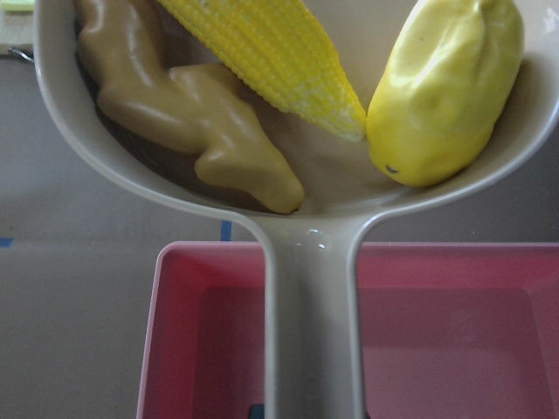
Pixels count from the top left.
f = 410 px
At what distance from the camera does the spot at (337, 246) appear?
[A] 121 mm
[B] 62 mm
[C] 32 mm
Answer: A
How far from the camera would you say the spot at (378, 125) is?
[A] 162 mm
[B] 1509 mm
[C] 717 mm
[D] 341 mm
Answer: A
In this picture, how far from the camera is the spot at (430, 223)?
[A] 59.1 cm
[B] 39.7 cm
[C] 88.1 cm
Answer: B
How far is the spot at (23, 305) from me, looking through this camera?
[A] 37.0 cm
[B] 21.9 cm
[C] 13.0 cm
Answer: A
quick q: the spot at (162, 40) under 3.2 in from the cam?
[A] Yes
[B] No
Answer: B
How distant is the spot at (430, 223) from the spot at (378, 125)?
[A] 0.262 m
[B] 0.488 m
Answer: A
